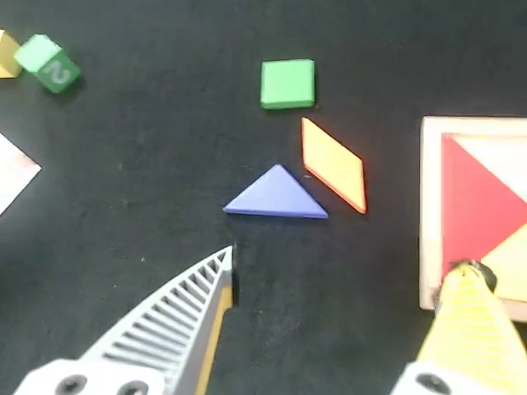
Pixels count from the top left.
Query: If you slide a card upward over the picture from the bottom, which of the orange parallelogram or the green square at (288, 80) disappears sooner? Format: JSON
Result: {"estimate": "the orange parallelogram"}
Query: Scanning the photo bottom row first and moving up, which gets encountered earlier, the orange parallelogram or the green square? Format: JSON
Result: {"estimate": "the orange parallelogram"}
